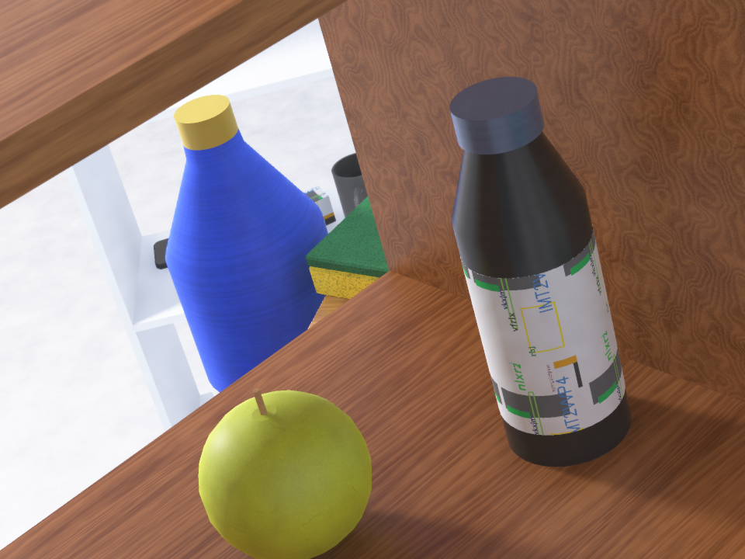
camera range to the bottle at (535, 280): 59.6 cm
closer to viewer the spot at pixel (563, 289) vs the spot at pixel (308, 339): the spot at pixel (563, 289)
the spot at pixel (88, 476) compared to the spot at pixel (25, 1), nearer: the spot at pixel (25, 1)
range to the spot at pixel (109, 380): 279.3 cm
